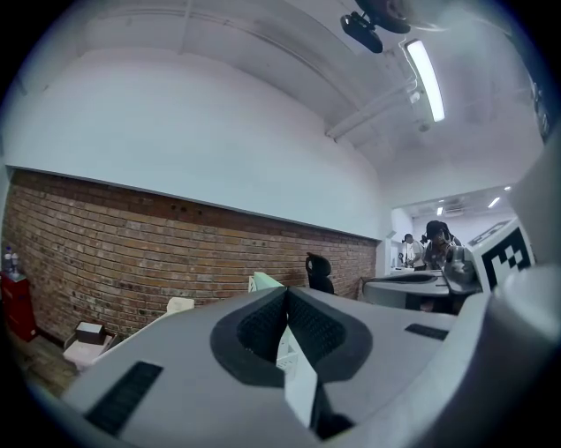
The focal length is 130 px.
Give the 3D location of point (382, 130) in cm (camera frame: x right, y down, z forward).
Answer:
(165.1, -152.5, 156.9)

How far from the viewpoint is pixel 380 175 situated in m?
2.438

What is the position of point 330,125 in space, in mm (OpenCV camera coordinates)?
(766, -1515, 1685)

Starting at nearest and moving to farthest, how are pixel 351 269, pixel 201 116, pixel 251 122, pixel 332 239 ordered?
pixel 201 116 → pixel 251 122 → pixel 332 239 → pixel 351 269

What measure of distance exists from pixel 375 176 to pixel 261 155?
2695mm

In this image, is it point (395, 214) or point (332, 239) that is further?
point (395, 214)

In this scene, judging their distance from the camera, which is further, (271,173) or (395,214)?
(395,214)

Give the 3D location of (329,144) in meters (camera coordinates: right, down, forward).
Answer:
(0.654, -1.085, 1.575)

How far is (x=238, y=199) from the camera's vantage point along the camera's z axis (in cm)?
89.5

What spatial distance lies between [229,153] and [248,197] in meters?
0.366

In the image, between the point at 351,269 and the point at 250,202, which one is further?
the point at 351,269

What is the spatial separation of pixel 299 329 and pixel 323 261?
0.901m

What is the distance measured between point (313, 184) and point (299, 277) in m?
0.951

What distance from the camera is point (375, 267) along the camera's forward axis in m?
2.298

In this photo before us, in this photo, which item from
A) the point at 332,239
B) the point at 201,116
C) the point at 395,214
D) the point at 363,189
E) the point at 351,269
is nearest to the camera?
the point at 201,116

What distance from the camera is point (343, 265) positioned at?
167.4 cm

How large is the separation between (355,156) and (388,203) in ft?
4.033

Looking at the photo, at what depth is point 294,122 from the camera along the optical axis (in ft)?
4.197

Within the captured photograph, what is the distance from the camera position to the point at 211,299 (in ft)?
2.748

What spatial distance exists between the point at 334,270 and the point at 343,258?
0.798ft

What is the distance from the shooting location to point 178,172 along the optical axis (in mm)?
693

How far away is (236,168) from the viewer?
902 millimetres

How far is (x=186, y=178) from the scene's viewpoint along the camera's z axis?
72.0cm
